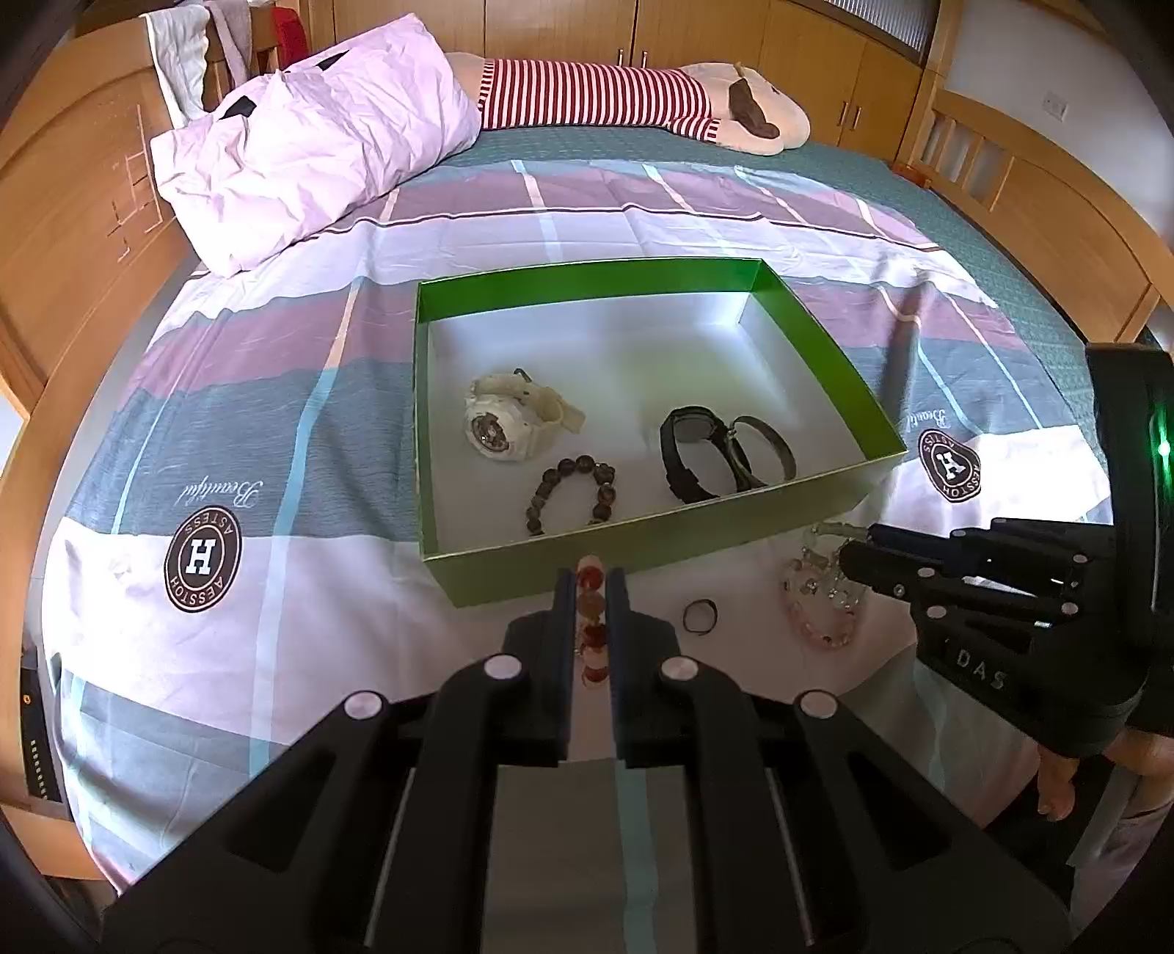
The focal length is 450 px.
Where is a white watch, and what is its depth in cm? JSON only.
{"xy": [515, 419], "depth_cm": 26.4}
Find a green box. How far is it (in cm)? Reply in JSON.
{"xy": [483, 574], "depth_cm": 20.1}
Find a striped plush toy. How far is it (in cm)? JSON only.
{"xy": [723, 104], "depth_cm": 74.2}
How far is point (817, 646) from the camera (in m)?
0.230
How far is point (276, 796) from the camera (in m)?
0.041
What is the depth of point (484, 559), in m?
0.188
